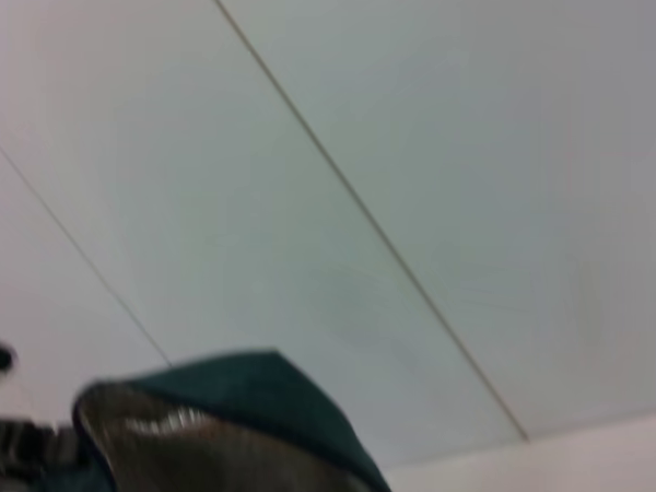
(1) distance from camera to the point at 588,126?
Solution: 37 centimeters
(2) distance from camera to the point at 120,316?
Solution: 72 centimeters
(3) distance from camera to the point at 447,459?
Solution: 54 centimeters
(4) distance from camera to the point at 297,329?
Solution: 58 centimeters
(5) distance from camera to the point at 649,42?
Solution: 34 centimeters
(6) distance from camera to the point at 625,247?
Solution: 39 centimeters
